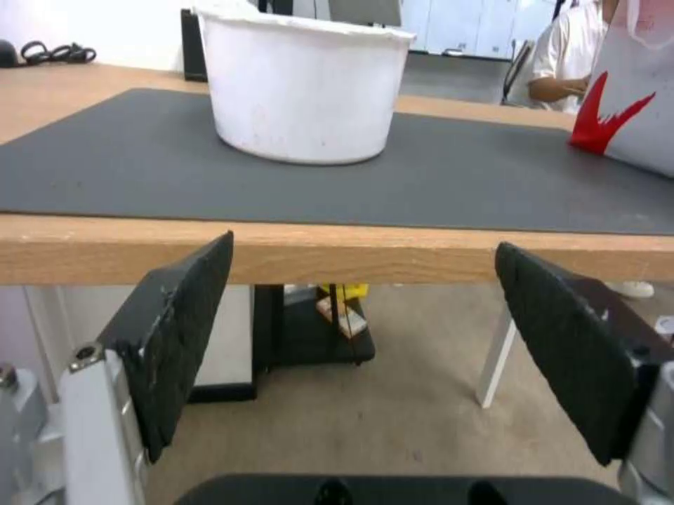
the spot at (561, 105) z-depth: 184 cm
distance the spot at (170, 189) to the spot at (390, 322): 133 cm
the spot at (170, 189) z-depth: 27 cm
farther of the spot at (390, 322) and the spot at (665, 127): The spot at (390, 322)
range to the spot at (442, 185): 34 cm
